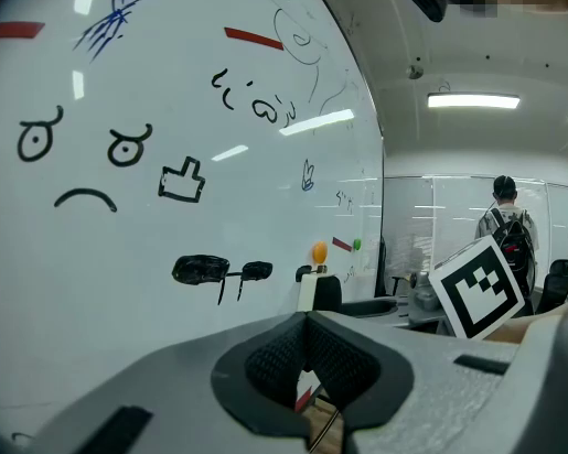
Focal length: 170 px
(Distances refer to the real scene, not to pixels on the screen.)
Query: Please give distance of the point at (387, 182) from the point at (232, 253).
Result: 3.039 metres
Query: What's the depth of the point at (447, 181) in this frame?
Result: 1.919 metres
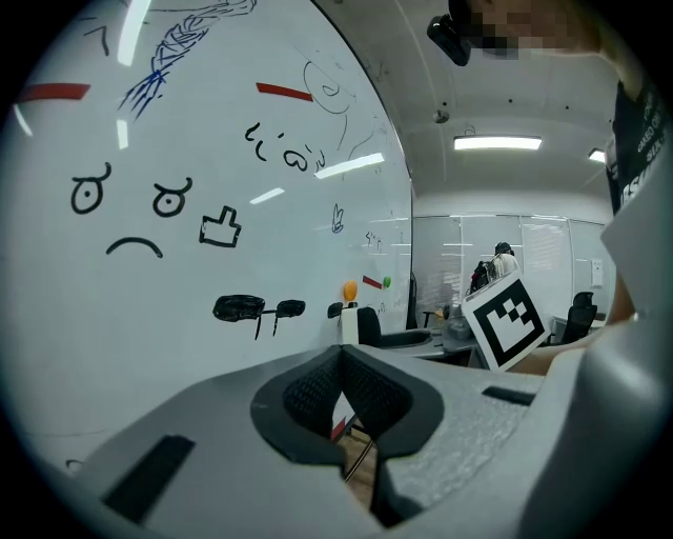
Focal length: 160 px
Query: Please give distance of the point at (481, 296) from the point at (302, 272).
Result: 0.155 metres
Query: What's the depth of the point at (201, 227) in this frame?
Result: 0.074 metres
